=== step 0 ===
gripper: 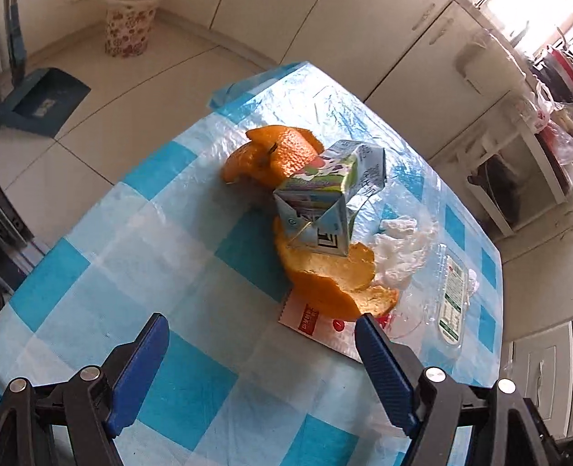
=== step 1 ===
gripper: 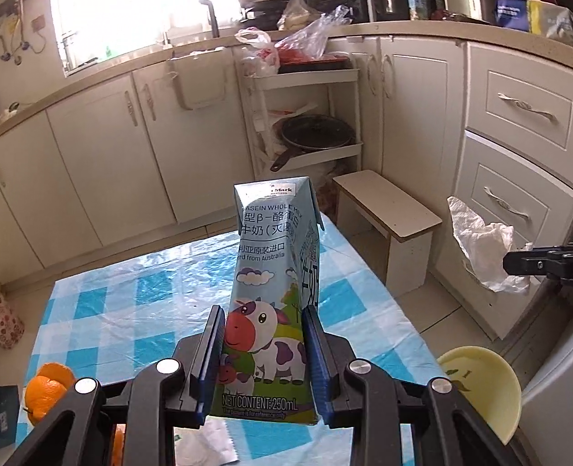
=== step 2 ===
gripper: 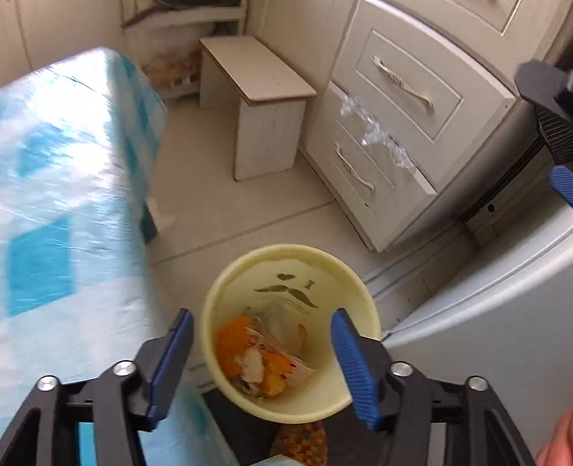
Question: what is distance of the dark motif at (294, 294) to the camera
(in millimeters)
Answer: ~460 mm

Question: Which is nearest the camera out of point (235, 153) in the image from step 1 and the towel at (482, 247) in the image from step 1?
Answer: the towel at (482, 247) in the image from step 1

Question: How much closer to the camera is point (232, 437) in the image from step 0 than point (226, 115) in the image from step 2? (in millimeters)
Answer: 716 mm

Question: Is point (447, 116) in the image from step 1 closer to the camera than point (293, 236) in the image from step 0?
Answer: no

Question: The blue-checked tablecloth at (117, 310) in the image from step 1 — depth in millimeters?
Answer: ~322 mm

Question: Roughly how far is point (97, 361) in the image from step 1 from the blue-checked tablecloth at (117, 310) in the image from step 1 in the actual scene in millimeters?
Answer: ~82 mm

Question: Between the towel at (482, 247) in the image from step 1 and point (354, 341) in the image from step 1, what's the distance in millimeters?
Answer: ~158 mm

